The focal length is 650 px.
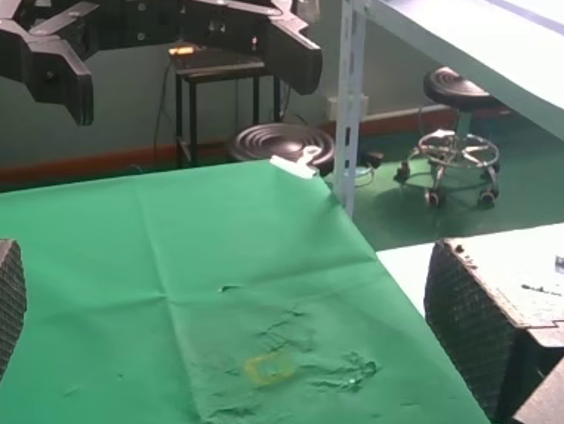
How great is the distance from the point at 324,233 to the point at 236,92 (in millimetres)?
1688

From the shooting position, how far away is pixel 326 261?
0.758m

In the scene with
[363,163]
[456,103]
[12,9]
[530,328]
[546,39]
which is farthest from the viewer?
[363,163]

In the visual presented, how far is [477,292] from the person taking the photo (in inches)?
5.32

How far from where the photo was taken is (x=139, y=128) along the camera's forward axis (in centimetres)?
238.3

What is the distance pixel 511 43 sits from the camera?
587 mm

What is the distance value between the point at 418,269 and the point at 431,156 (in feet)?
5.194

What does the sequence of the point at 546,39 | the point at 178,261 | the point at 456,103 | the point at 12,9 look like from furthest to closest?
the point at 456,103, the point at 178,261, the point at 546,39, the point at 12,9

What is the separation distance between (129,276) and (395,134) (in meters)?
2.222

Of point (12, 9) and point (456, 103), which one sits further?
point (456, 103)

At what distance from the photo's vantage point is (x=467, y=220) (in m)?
2.320

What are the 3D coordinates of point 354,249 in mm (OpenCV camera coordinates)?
(82, 45, 780)

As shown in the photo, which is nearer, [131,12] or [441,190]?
[131,12]

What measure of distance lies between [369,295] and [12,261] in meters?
0.599

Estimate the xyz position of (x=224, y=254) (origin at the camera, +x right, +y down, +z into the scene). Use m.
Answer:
(-0.070, 0.050, 0.760)

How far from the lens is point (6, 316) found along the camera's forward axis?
0.128 metres

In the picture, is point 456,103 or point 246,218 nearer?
point 246,218

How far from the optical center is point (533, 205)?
2.435 m

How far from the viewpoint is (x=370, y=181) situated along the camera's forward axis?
251.7 centimetres

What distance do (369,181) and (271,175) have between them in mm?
1627

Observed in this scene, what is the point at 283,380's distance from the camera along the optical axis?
599mm

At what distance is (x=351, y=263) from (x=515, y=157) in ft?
7.144

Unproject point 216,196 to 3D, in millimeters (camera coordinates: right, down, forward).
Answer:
(-91, -21, 874)
